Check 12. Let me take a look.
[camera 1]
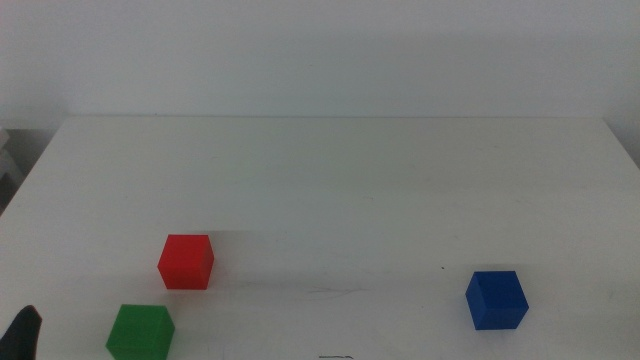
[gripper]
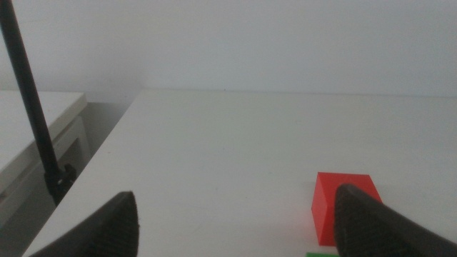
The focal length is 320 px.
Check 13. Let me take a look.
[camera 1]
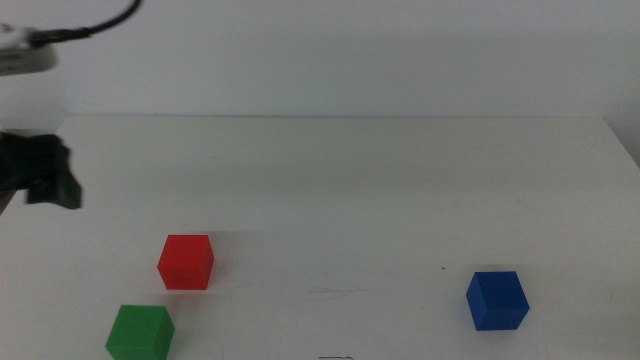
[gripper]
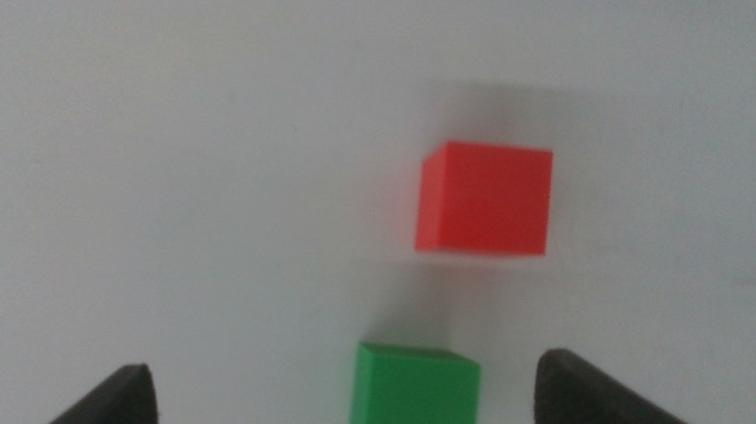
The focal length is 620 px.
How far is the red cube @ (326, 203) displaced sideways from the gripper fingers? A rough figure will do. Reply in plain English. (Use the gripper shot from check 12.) Estimate: 3 inches right.
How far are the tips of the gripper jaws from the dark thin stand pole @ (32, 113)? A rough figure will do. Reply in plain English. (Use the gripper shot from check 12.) Roughly 17 inches.
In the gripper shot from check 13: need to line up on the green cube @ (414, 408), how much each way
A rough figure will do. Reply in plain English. Shift it 1 inch right and 4 inches down.
